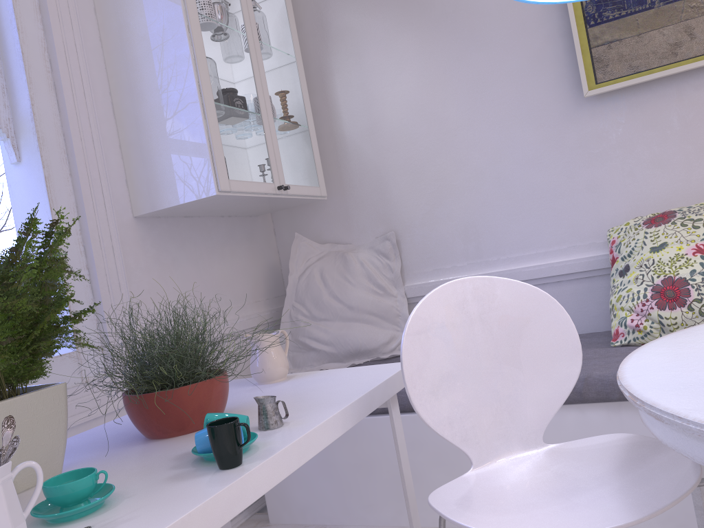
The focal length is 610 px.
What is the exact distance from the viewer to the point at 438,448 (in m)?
2.02

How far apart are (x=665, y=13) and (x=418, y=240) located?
4.25 ft

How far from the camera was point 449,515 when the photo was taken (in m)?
1.08

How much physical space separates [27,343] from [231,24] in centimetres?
160

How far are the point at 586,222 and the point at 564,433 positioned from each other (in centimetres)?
97

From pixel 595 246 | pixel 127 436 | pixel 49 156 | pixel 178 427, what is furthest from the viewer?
pixel 595 246

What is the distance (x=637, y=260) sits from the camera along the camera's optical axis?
2.09 m

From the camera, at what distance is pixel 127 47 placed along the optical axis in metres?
2.19

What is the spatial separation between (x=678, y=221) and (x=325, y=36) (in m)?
1.75

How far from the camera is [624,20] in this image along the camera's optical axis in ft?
7.55

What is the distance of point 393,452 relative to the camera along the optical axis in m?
2.09

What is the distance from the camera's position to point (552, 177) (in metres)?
2.51

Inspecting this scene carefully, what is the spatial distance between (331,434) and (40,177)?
1363mm

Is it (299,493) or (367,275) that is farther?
(367,275)

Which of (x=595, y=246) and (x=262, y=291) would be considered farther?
(x=262, y=291)

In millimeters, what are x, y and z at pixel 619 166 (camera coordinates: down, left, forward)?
(-384, -1056, 2404)

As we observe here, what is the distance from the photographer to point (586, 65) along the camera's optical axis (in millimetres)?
2366

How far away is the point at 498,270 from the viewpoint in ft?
8.60

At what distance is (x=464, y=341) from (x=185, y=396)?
0.62 m

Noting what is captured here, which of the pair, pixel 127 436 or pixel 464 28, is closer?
pixel 127 436

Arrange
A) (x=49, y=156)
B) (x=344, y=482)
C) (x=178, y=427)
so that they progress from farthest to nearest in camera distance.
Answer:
(x=344, y=482)
(x=49, y=156)
(x=178, y=427)

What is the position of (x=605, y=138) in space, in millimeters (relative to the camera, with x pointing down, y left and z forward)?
(-498, -1005, 2419)

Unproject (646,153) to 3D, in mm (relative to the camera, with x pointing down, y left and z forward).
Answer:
(-427, -1140, 2360)
